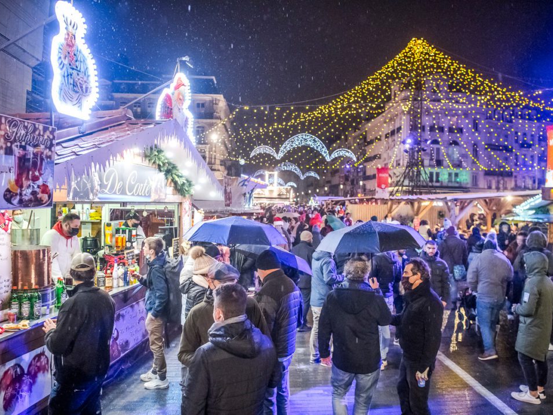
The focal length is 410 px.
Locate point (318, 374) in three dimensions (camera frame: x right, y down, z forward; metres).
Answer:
(0.58, 2.35, 5.80)

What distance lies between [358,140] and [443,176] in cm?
2309

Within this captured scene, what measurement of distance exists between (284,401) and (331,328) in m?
1.03

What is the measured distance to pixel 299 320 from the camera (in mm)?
4281

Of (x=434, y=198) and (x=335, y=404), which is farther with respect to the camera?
(x=434, y=198)

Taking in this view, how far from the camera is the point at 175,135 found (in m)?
8.32

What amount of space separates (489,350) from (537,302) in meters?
1.85

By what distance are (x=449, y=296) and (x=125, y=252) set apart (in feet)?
17.2

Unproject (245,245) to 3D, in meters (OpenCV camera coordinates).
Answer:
(-0.48, 0.60, 6.50)

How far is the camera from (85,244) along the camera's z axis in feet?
24.2

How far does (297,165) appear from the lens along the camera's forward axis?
61607mm

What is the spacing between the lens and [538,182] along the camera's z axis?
5095 centimetres

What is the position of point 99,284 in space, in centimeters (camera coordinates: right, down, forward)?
(-252, 109, 593)

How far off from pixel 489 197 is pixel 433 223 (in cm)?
726

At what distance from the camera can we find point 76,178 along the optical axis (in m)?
5.32

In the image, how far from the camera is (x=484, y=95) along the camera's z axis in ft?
146

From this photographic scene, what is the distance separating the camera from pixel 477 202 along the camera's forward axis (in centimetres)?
2216

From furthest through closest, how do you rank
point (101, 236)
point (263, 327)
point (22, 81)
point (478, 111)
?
point (478, 111) > point (22, 81) > point (101, 236) > point (263, 327)

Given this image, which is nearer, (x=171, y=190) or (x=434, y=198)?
(x=171, y=190)

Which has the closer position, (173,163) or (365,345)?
(365,345)

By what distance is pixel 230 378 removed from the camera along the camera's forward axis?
2329mm

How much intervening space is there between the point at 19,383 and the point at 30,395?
24 cm

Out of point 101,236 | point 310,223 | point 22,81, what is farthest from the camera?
point 310,223
